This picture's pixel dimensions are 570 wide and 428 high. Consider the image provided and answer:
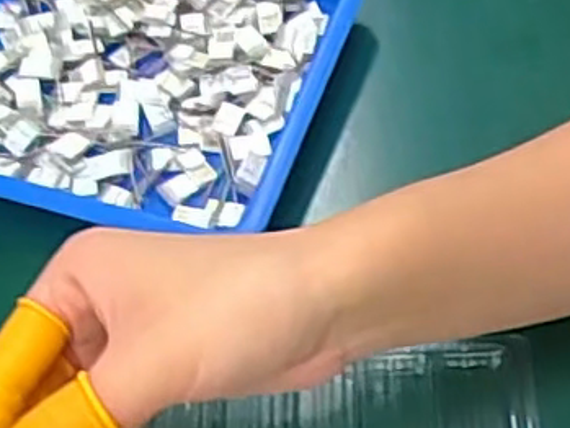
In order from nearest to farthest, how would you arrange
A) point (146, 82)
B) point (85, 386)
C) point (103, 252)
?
point (85, 386) < point (103, 252) < point (146, 82)

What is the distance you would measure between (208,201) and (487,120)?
13.3cm

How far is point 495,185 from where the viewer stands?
12.60 inches

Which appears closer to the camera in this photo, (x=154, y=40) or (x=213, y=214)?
(x=213, y=214)

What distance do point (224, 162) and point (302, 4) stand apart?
3.75 inches

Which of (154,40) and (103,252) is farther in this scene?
(154,40)

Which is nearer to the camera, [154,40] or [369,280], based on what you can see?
[369,280]

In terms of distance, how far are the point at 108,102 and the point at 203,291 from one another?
20.4 cm

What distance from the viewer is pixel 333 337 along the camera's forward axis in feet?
0.940

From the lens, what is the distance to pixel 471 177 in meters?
0.322

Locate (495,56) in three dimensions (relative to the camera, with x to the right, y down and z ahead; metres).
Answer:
(0.101, -0.076, 0.462)

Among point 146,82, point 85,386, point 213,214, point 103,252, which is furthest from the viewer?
point 146,82

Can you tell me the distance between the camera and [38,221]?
0.407m

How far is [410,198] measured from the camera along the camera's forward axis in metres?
0.307

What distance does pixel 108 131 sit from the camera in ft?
1.453

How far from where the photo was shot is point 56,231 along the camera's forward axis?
15.99 inches

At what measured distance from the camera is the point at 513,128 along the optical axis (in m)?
0.435

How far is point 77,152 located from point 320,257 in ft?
0.628

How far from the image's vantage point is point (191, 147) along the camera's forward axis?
1.426ft

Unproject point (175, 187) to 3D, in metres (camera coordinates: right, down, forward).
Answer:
(-0.048, -0.012, 0.426)

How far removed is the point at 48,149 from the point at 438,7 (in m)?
0.208

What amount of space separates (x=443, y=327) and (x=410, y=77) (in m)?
0.180

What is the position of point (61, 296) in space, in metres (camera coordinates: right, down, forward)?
(-0.066, 0.024, 0.282)
